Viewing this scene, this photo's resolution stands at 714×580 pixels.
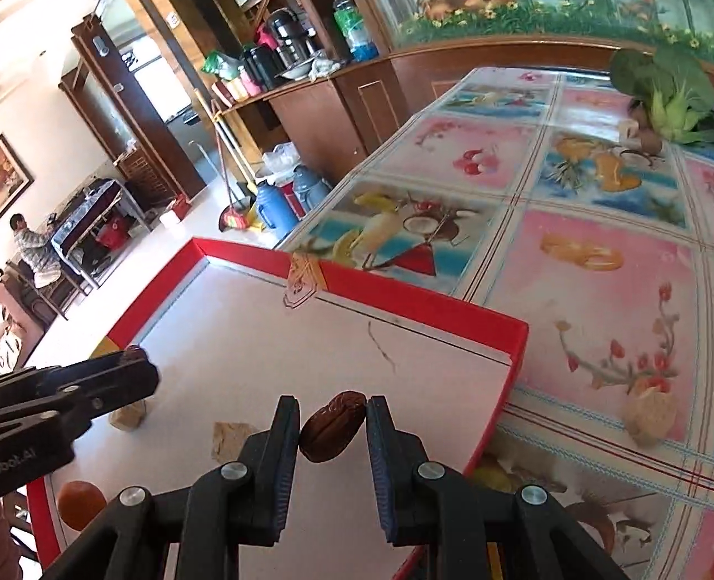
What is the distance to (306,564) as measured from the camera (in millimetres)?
94

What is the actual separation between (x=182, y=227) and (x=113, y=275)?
90.2 cm

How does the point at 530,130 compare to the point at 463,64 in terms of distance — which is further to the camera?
the point at 463,64

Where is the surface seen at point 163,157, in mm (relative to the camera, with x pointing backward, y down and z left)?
(-2762, -1330, 1841)

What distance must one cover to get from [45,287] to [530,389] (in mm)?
3826

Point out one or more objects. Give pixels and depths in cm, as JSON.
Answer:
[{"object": "tabletop", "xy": [614, 286], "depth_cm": 14.1}]

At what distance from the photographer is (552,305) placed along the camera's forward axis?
150 mm

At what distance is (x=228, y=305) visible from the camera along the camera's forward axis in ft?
0.709

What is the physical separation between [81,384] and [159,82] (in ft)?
17.338

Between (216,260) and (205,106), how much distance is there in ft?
5.882

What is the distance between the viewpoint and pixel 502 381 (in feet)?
0.404

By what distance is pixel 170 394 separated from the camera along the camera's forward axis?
177 millimetres

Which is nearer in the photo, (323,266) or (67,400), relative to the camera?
(67,400)

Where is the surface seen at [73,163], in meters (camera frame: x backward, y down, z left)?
(-3.036, -1.732, 3.551)

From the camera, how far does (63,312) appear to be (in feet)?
8.347

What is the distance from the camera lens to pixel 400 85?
1.157 m

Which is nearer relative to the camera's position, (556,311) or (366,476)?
(366,476)

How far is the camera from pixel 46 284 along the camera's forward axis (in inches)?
90.24
